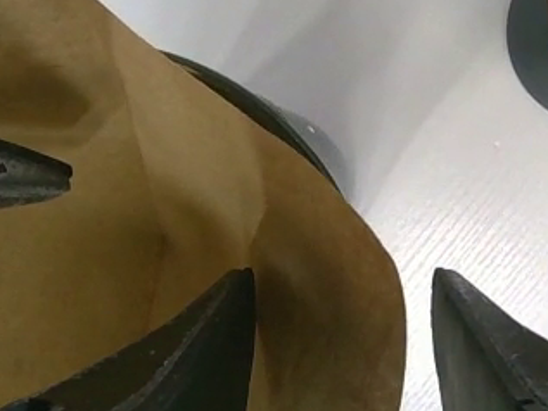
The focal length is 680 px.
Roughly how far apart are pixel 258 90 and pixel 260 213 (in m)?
0.20

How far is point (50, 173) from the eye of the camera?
0.12m

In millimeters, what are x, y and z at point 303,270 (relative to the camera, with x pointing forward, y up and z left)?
(137, -13, -6)

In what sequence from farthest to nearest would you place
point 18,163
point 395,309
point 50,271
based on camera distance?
point 50,271
point 395,309
point 18,163

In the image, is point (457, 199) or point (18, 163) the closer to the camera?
point (18, 163)

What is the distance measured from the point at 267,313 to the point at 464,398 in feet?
0.17

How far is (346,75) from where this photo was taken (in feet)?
1.06

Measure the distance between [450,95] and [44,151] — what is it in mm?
224

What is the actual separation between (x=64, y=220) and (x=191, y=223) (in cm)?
2.7

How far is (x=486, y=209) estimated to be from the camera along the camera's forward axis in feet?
1.06

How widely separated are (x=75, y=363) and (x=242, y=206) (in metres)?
0.06

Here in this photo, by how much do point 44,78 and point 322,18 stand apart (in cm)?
21.4

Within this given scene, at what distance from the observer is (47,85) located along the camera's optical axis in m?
0.13

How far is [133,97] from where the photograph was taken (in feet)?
0.45

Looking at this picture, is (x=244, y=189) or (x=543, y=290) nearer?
(x=244, y=189)

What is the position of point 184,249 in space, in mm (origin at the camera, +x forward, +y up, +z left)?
(162, -10, 21)

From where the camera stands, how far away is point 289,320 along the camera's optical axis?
142 millimetres

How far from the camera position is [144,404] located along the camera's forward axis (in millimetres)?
79

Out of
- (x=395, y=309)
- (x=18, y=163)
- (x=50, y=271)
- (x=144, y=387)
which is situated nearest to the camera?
(x=144, y=387)

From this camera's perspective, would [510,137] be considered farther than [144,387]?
Yes

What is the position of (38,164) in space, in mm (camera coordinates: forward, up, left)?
(118, 7, 39)

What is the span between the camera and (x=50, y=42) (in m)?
0.12

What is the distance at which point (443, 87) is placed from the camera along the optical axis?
0.32 meters
